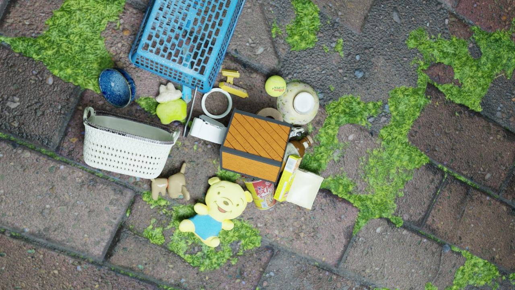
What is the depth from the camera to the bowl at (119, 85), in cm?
104.5
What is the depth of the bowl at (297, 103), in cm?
117.6
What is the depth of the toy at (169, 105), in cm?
109.6
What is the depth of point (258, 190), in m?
1.118
